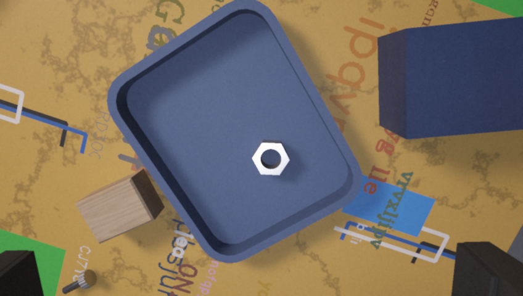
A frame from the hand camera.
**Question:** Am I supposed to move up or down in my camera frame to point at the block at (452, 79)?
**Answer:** up

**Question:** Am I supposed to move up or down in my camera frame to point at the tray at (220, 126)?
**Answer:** up

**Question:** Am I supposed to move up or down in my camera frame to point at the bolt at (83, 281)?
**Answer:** down

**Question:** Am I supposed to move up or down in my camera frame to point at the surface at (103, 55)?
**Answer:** up

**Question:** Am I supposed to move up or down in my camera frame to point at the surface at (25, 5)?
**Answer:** up

